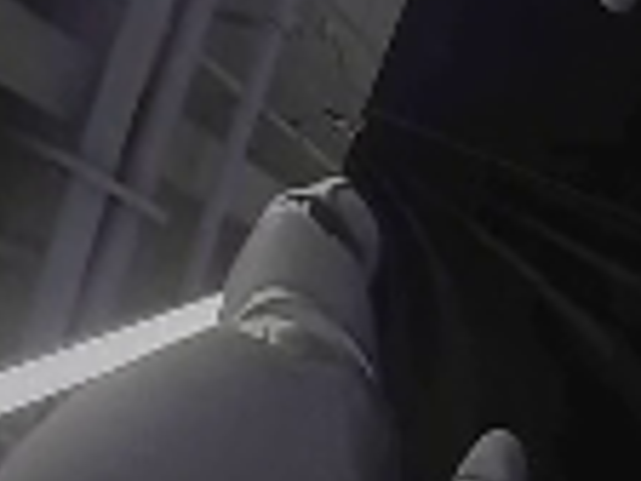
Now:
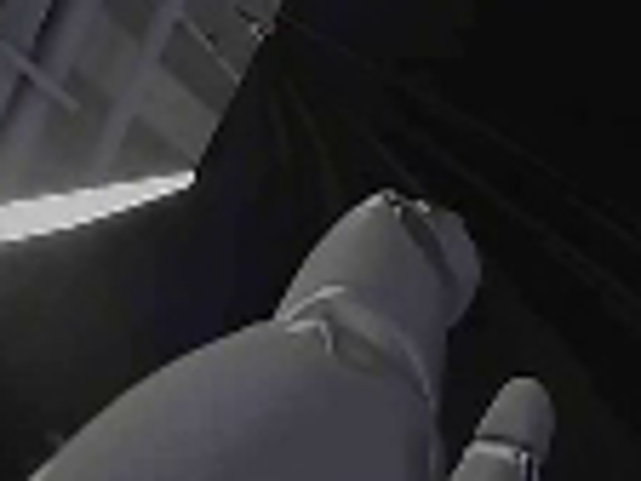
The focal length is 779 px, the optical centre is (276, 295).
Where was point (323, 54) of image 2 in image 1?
[417, 143]
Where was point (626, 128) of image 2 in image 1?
out of view
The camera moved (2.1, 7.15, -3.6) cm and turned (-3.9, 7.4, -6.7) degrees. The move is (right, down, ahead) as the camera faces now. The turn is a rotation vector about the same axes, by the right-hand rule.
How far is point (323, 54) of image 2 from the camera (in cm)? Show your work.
Match in image 1: (417, 143)
Lens distortion: too large to triangulate
Depth: about 151.6 cm
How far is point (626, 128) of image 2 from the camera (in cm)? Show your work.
Match in image 1: out of view, so can't triangulate
Depth: about 117.6 cm
